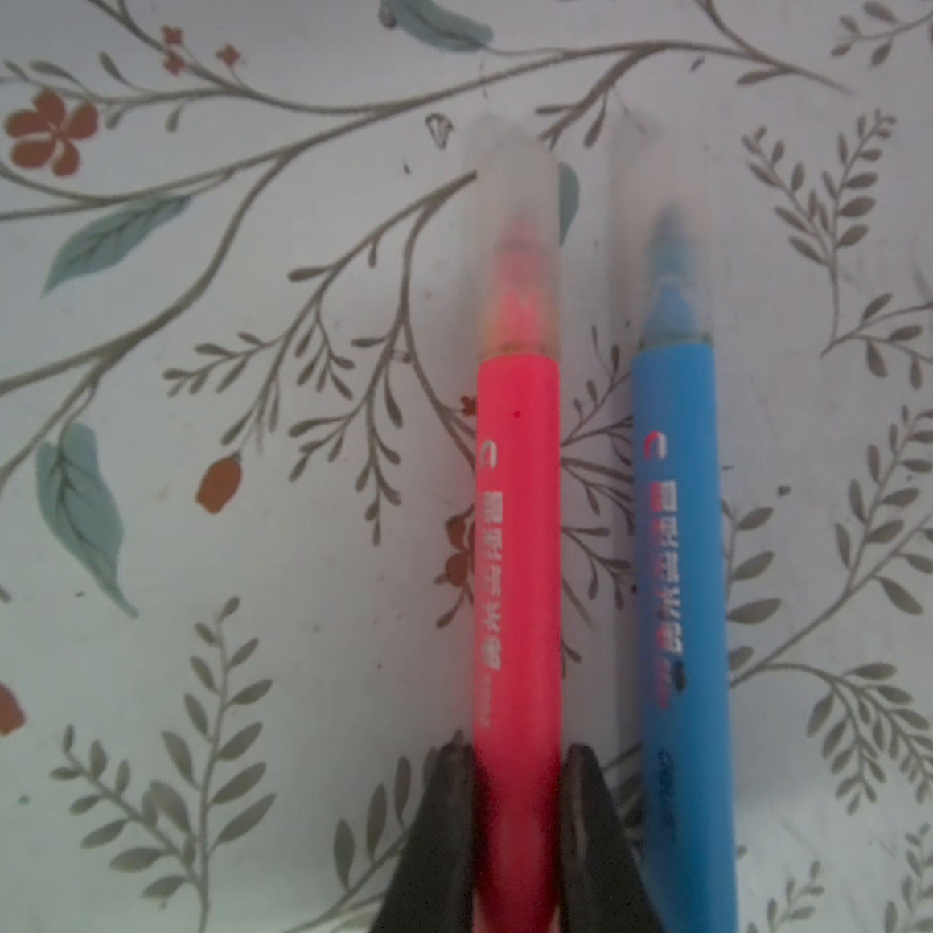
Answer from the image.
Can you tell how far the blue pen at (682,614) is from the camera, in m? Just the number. 0.092
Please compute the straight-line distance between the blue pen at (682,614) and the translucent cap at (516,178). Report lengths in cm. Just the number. 8.3
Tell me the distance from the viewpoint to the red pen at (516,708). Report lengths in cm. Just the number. 8.6
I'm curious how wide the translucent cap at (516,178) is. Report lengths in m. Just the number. 0.016
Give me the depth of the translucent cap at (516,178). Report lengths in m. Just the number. 0.106
